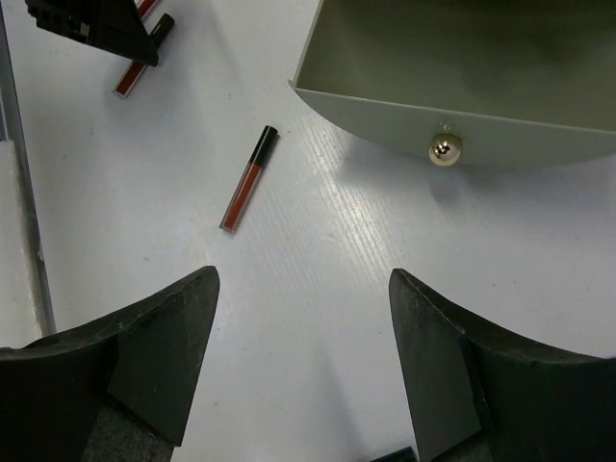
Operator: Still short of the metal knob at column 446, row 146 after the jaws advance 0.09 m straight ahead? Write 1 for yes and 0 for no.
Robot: 1
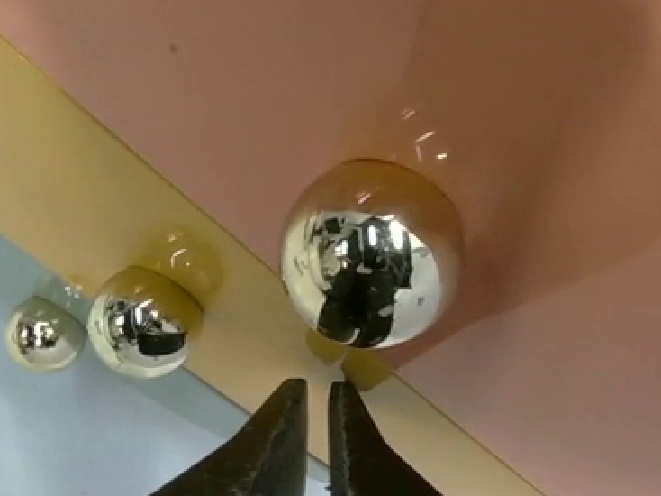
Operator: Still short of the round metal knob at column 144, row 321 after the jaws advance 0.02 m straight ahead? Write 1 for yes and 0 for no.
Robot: 0
